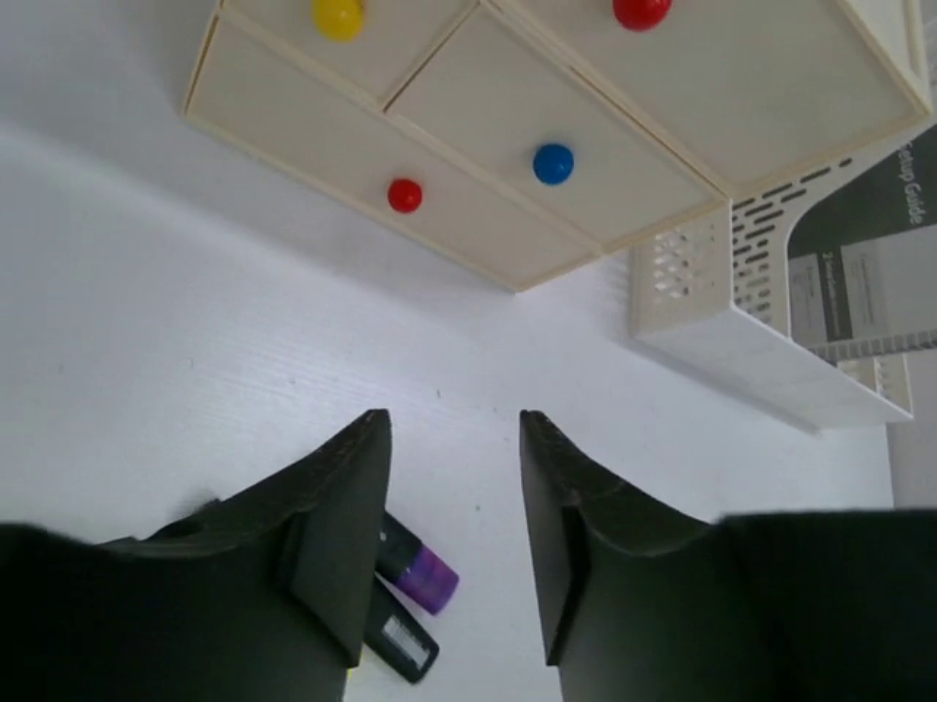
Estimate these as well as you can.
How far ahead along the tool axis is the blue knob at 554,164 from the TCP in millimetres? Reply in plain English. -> Approximately 153 mm.
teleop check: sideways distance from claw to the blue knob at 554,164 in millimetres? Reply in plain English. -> Best guess: 44 mm right.
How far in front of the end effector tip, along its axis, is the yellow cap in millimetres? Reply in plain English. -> About 148 mm.
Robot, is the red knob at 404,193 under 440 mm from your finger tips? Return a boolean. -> True
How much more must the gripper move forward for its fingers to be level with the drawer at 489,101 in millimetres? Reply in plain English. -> It's 158 mm.
